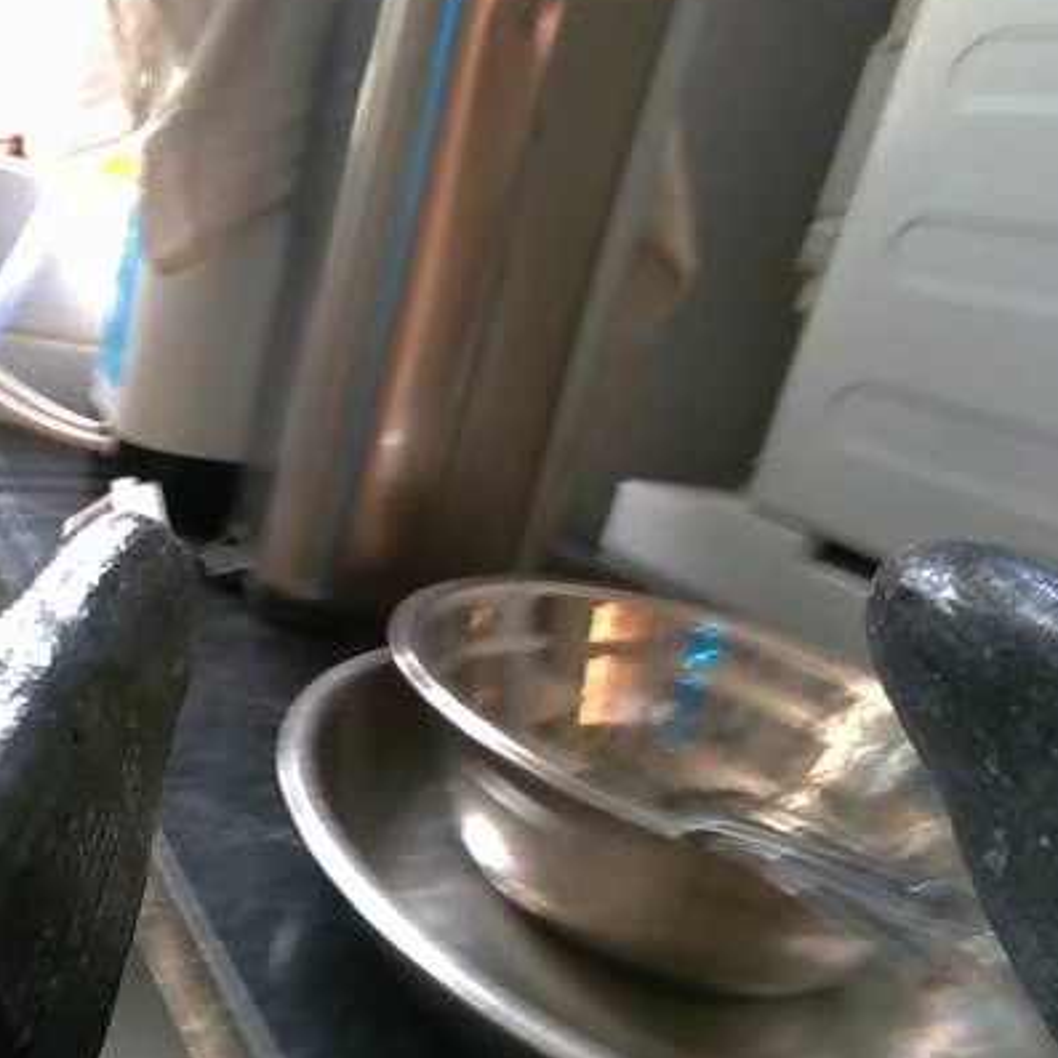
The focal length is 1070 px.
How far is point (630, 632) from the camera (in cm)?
29.1
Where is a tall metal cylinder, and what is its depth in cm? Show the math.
Pixel: (491, 145)
Edge pixels: (326, 238), (582, 311)
Apparent size = √((582 - 326)² + (311 - 238)²) = 266 px
Actual size ≈ 9.3 cm
Distance = focal length × actual size / apparent size = 1070 × 9.3 / 266 = 37.4 cm
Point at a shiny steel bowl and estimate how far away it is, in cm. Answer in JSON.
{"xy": [608, 710], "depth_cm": 27.9}
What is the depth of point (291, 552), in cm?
37.8
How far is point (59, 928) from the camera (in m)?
0.066
